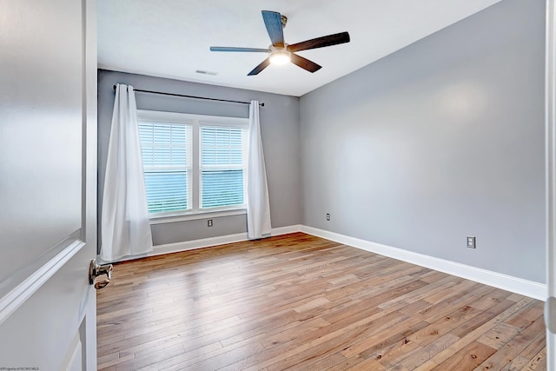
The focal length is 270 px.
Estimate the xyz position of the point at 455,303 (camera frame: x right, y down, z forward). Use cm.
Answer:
(154, 103, 230)

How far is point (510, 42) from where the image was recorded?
2447mm

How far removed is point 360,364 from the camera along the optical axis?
160 cm

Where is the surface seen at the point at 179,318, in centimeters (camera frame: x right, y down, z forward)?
(-81, 109, 217)

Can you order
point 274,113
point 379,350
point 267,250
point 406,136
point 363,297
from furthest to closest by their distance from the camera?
point 274,113, point 267,250, point 406,136, point 363,297, point 379,350

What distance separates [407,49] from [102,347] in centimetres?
419

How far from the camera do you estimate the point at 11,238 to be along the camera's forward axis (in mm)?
373

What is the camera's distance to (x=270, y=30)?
7.56 ft

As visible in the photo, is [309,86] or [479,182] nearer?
[479,182]

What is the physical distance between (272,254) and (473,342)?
2495 mm

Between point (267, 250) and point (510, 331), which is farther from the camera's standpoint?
point (267, 250)

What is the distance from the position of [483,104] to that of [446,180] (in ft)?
2.71

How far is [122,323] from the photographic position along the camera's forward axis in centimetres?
210

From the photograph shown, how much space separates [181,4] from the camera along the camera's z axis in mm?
2387

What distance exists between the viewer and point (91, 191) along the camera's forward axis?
0.80 meters

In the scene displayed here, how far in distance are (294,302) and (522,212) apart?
2.23 m

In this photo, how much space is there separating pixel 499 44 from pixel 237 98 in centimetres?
350

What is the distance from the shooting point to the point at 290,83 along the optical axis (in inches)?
176

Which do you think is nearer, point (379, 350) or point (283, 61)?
point (379, 350)

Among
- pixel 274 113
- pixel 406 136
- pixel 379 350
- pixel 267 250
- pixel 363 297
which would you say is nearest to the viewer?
pixel 379 350

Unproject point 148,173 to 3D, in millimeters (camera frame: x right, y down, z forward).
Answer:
(-1924, -180, 3930)

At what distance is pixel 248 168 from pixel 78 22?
12.9ft

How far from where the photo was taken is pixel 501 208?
8.35 feet
